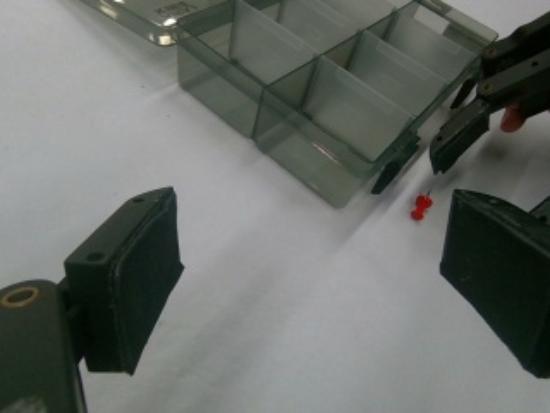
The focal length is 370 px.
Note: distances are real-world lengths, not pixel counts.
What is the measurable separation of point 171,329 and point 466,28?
292 mm

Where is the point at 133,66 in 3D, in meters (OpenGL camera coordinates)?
(-0.088, 0.087, -0.230)

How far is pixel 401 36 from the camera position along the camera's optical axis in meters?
0.266

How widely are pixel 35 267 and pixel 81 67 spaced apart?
128 millimetres

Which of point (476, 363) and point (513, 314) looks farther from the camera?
point (476, 363)

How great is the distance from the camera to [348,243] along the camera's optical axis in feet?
0.629

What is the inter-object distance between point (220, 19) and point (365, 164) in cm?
13.0

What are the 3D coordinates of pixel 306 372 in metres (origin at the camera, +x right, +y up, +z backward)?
(0.013, -0.068, -0.153)

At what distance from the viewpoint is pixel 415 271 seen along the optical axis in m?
0.191

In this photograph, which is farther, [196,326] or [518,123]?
[518,123]

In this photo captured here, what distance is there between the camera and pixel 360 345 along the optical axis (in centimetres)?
16.4

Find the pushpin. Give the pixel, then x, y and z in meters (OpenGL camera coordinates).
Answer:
(421,207), at (0.082, 0.000, -0.208)

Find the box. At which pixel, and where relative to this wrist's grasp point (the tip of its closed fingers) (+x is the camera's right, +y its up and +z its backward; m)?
(322,78), offset (0.017, 0.075, -0.101)

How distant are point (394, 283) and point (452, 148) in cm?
7.9

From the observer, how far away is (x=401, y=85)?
0.770 ft

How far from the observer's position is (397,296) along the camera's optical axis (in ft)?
0.594

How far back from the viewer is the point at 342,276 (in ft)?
0.594

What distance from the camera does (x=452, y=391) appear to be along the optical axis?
0.161 metres

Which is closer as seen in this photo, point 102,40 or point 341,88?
point 341,88
